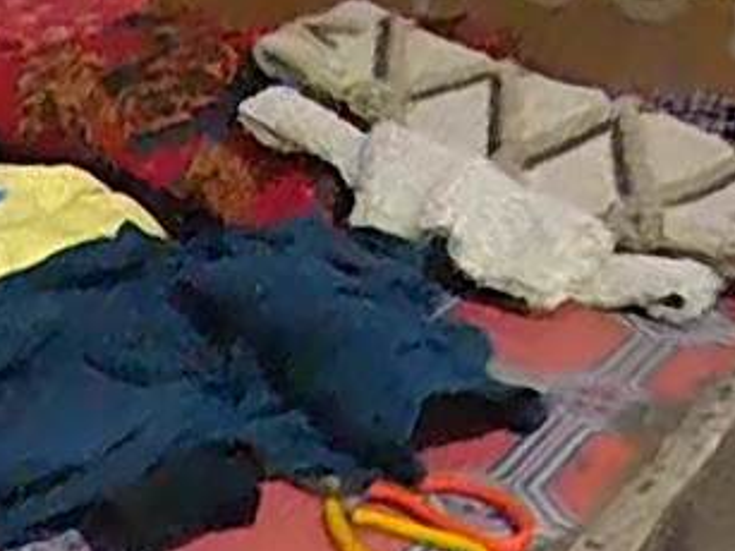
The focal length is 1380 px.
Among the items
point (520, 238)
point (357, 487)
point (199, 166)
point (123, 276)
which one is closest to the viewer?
point (357, 487)

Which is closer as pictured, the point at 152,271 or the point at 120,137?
the point at 152,271

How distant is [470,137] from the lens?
3.787 ft

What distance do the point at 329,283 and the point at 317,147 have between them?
27.5 cm

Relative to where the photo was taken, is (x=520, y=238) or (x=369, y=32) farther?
(x=369, y=32)

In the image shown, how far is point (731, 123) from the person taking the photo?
4.180ft

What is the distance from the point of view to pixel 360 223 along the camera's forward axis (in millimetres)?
1134

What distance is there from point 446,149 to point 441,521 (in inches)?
17.34

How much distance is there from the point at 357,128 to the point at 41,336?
14.87 inches

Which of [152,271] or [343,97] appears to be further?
[343,97]

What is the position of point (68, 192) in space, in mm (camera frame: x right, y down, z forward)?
(-242, -67, 1098)

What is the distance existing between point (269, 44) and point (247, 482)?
1.838ft

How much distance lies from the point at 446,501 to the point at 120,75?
63.2 centimetres

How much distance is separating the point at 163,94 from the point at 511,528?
61.9cm

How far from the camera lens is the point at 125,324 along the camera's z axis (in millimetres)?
905

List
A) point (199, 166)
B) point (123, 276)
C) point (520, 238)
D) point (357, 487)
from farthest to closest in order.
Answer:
point (199, 166) → point (520, 238) → point (123, 276) → point (357, 487)

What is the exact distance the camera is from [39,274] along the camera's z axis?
94.4cm

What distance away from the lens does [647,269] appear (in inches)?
43.51

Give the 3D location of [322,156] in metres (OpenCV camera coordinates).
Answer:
(-0.039, -0.101, 1.173)

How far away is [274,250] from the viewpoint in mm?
968

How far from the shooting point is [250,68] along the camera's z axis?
1254 mm

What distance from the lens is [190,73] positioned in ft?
4.182

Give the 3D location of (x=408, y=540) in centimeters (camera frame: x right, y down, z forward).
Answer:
(2.2, 14.7, 76.9)
